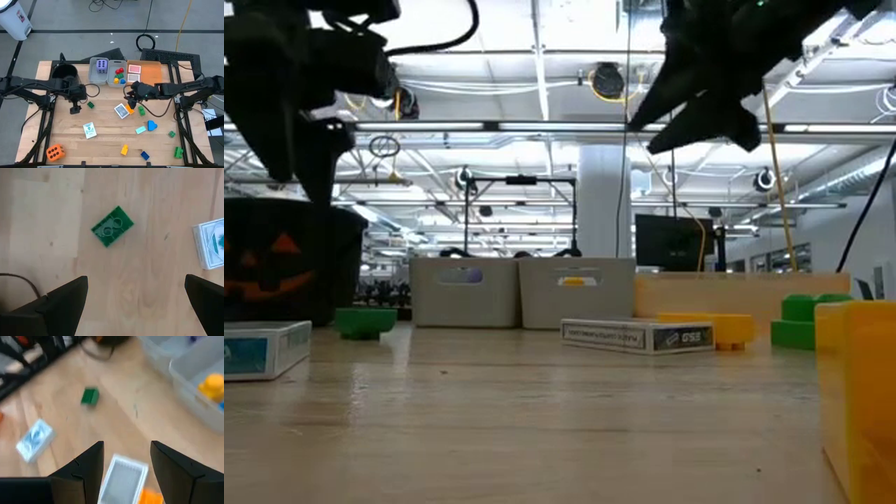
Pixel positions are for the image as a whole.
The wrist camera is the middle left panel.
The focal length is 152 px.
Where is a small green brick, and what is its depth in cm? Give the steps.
Location: (113, 227)
Opposite edges: (98, 238), (126, 214)
Size in pixels = √((126 − 98)² + (238 − 214)²) = 37 px
Actual size ≈ 4.7 cm
Distance from the camera = focal length × actual size / size in pixels = 152 × 4.7 / 37 = 19.3 cm
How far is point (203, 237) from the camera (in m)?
0.206
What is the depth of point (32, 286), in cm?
21.2
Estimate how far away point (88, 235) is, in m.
0.213
